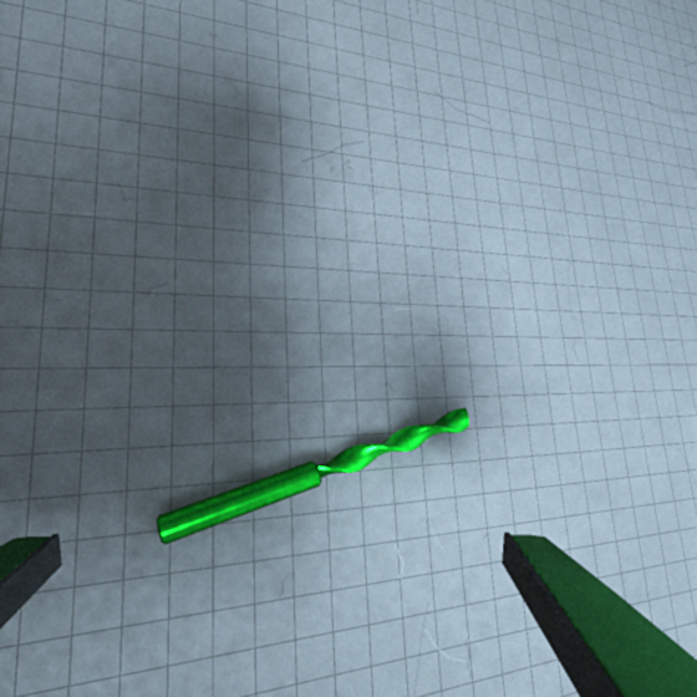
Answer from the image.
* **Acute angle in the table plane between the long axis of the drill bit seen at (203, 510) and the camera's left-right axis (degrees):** 18
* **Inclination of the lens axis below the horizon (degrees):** 68
